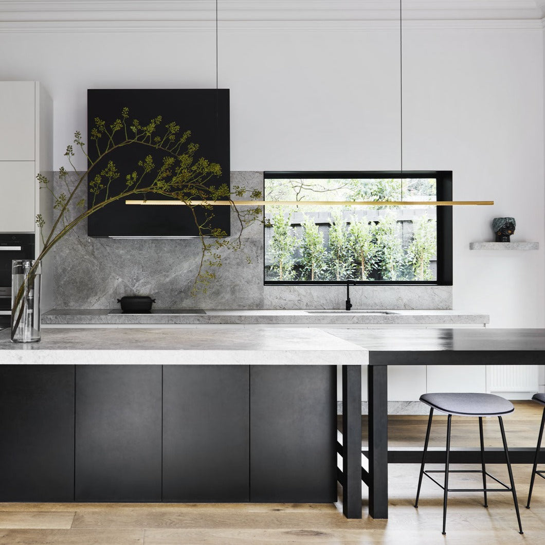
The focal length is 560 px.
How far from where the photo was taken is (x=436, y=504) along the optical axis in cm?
279

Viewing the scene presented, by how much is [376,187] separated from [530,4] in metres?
2.03

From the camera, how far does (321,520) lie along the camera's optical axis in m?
2.57

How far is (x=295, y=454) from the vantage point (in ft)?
8.98

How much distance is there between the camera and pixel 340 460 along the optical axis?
3.13 metres

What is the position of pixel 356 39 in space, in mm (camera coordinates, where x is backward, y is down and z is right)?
(-4980, -2059, 738)

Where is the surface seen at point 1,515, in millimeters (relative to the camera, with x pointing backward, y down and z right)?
(-2588, 1117, -1244)

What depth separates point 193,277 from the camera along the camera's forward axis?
4.96 metres

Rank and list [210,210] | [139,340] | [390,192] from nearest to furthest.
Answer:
[139,340] → [210,210] → [390,192]

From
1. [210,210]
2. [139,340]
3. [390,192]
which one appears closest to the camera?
[139,340]

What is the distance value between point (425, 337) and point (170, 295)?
268 cm

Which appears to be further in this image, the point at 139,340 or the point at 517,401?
the point at 517,401

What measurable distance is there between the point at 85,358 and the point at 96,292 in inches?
107

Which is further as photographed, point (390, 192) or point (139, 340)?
point (390, 192)

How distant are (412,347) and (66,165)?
3.63 meters

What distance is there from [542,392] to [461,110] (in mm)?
2581

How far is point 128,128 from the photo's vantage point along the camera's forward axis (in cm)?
454

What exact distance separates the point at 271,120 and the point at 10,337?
303 centimetres

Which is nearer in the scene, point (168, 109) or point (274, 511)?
point (274, 511)

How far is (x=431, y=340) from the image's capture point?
277 centimetres

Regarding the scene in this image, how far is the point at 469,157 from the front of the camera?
5.02 meters

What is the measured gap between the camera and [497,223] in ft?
16.1

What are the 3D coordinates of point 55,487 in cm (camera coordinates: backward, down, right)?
(-270, 103, -104)
